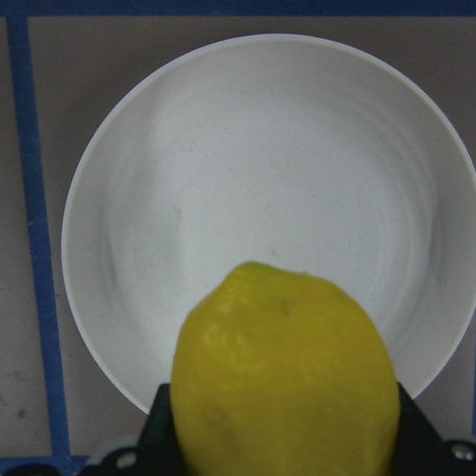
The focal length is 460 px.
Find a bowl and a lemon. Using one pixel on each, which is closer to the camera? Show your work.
Bowl: pixel (284, 151), depth ≈ 22.8 cm
Lemon: pixel (284, 384), depth ≈ 10.4 cm
Comparison: 10.4 < 22.8
Closer: lemon
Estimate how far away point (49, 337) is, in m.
0.242
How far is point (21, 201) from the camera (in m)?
0.230
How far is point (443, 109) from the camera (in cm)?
23.1
